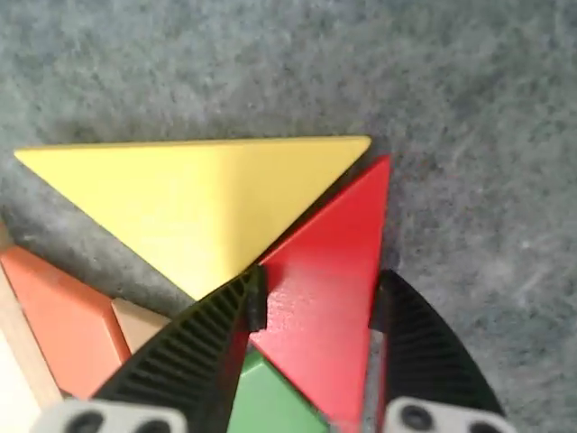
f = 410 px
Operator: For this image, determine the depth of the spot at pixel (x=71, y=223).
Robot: 4.9in.
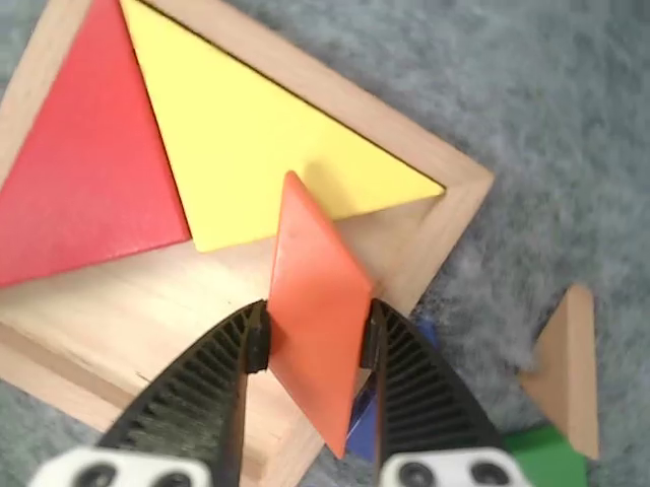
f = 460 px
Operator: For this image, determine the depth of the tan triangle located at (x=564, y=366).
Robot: 5.1in.
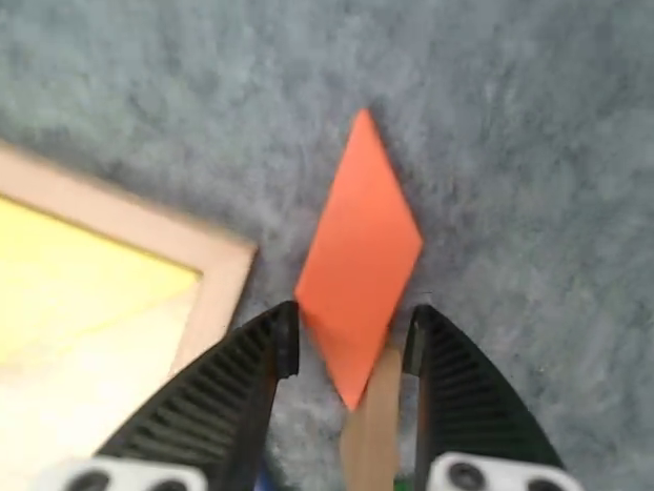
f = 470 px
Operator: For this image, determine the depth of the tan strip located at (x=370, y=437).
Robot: 4.8in.
